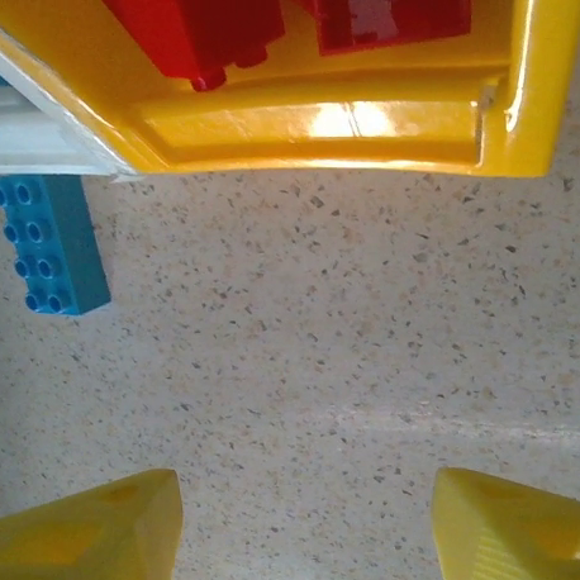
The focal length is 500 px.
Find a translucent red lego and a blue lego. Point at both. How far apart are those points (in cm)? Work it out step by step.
Translucent red lego: at (351, 24), depth ≈ 10.4 cm
Blue lego: at (50, 231), depth ≈ 20.8 cm
Gap across the image ≈ 11.9 cm
Depth gap = 20.8 - 10.4 = 10.4 cm
Distance = sqrt(gap across the image^2 + depth gap^2) = sqrt(11.9^2 + 10.4^2) = 15.8 cm
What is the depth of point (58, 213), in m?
0.209
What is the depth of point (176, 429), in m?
0.248
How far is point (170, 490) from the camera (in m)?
0.087
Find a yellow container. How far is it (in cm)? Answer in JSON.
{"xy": [466, 104], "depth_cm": 10.1}
